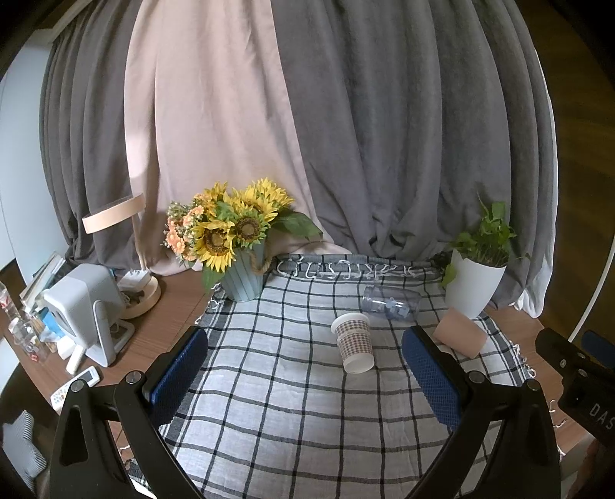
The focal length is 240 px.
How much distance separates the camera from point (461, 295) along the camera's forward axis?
45.7 cm

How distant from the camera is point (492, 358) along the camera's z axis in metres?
0.349

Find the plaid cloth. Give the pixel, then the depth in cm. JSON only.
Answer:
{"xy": [292, 384], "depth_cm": 36.4}

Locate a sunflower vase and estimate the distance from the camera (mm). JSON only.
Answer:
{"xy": [242, 276], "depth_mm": 521}

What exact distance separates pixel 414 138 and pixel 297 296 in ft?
1.553

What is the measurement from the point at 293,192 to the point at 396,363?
0.449 meters

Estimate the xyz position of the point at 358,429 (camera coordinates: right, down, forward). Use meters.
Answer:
(0.081, 0.255, 0.283)

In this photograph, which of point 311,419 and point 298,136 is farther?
point 298,136

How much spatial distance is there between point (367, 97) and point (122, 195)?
0.794 meters

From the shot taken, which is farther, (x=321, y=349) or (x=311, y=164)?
(x=311, y=164)

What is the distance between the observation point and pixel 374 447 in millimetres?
252

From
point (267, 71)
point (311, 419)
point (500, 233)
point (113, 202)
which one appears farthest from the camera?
point (113, 202)

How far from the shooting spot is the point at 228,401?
1.078ft

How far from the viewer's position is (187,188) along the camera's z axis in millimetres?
537

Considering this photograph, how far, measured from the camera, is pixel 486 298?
16.68 inches

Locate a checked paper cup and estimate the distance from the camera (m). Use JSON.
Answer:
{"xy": [354, 342], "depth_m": 0.373}

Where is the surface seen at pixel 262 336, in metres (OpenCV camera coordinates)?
(-0.086, 0.158, 0.465)

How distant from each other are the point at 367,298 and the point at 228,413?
35.5 centimetres

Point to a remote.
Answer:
(62, 397)

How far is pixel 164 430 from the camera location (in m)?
0.259

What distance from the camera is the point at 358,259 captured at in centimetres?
64.3
